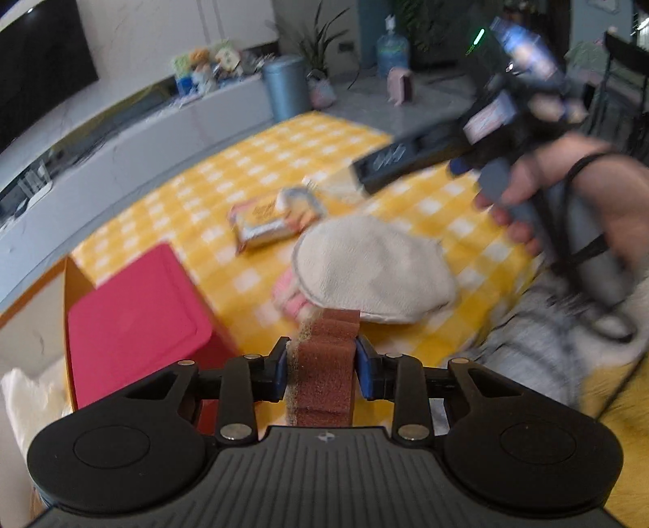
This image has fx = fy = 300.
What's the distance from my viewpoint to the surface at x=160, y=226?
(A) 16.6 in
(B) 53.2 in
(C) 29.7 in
(A) 16.6 in

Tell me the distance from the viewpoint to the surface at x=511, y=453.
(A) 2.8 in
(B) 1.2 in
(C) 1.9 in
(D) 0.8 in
(C) 1.9 in

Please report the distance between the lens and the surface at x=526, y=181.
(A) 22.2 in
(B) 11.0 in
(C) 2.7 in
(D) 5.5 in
(D) 5.5 in

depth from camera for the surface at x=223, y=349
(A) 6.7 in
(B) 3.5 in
(A) 6.7 in

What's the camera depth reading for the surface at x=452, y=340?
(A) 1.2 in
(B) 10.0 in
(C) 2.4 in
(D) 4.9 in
(B) 10.0 in

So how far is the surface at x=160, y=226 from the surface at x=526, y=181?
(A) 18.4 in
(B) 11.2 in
(A) 18.4 in

